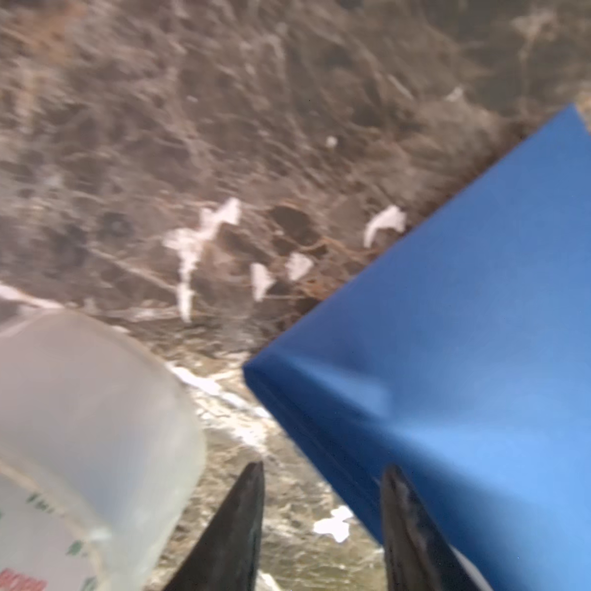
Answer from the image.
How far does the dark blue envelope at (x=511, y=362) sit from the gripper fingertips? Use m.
0.064 meters
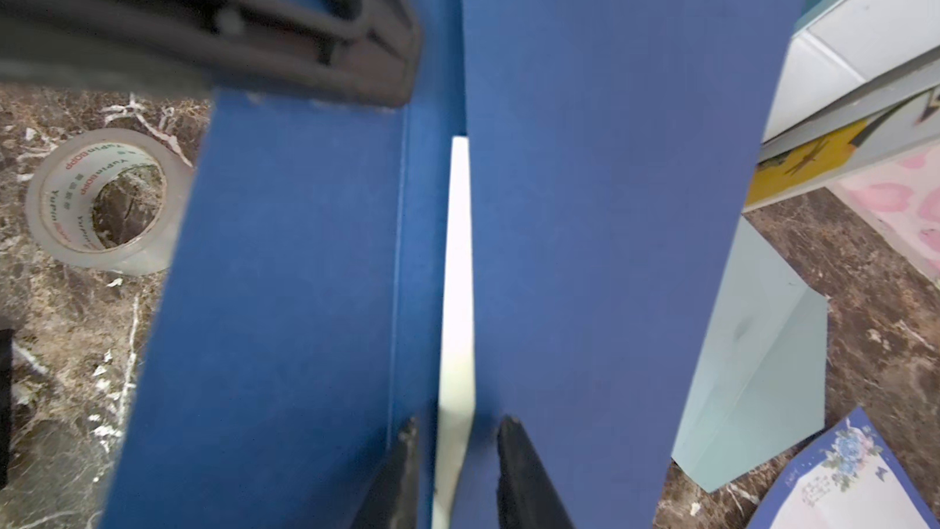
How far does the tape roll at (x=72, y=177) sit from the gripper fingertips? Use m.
0.362 meters
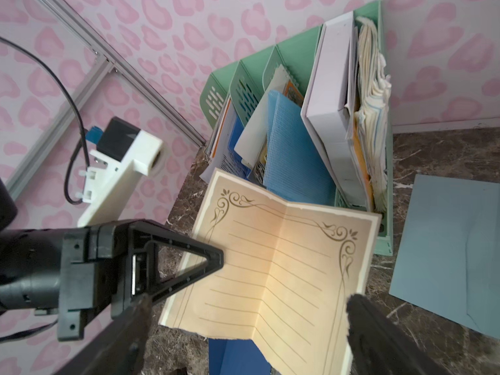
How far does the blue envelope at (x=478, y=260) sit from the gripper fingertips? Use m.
0.423 meters
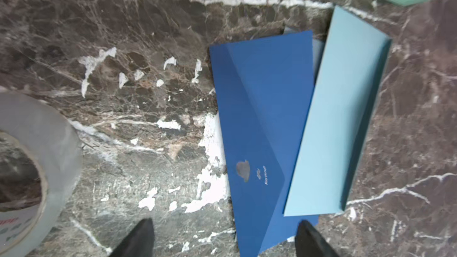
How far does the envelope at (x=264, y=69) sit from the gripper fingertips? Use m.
0.145 meters
